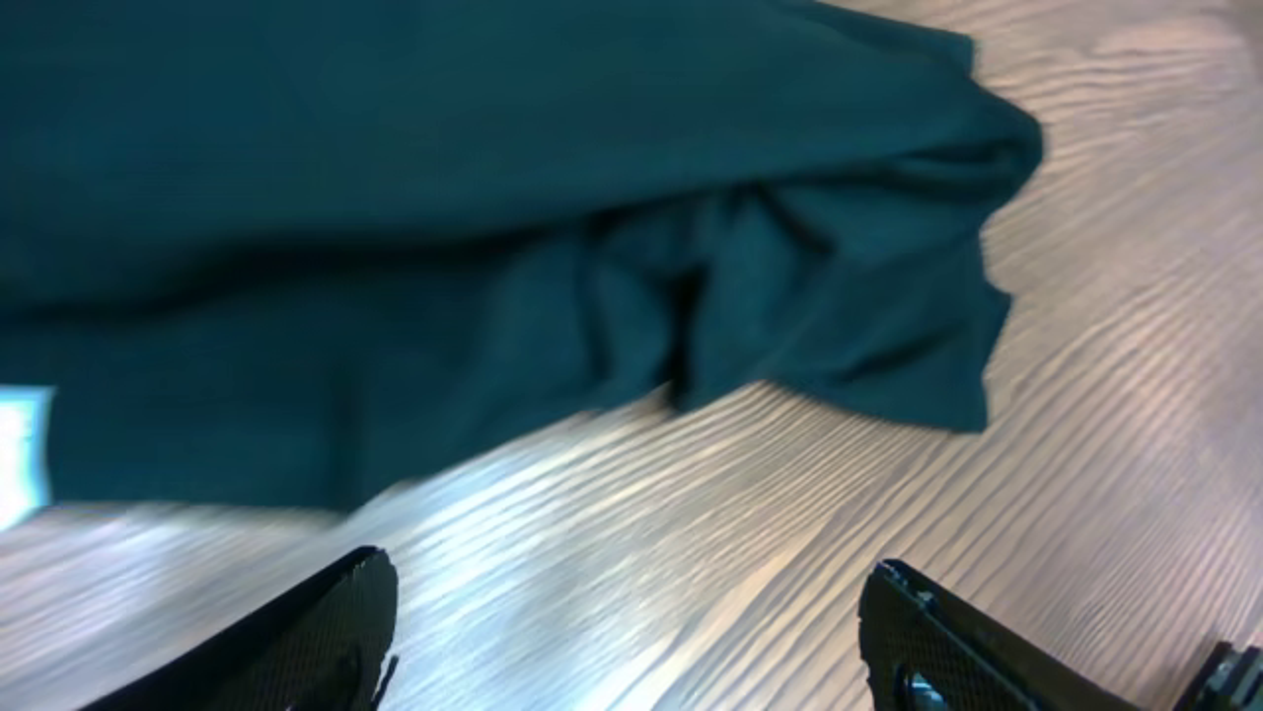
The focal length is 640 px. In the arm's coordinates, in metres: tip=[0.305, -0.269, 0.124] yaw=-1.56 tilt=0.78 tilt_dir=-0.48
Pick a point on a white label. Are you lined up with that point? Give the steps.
White label: at (32, 500)
Where the gripper would land if it went straight down: (461, 535)
Gap right in the image ≈ -0.111 m
Gap up in the image ≈ 0.010 m
Image right, in the arm's axes = (cos(yaw), sin(yaw)) = (cos(-1.56), sin(-1.56)) = (0.011, -1.000)
Image up, in the arm's axes = (-sin(yaw), cos(yaw)) = (1.000, 0.011)
Move = gap right * image right + gap up * image up = -0.111 * (0.011, -1.000) + 0.010 * (1.000, 0.011) = (0.009, 0.111) m
New position = tip + move = (0.305, -0.269) + (0.009, 0.111) = (0.314, -0.158) m
Length of the move = sqrt(0.009^2 + 0.111^2) = 0.111 m
Lined up (within 0.02 m)? 0.111 >= 0.02, so no
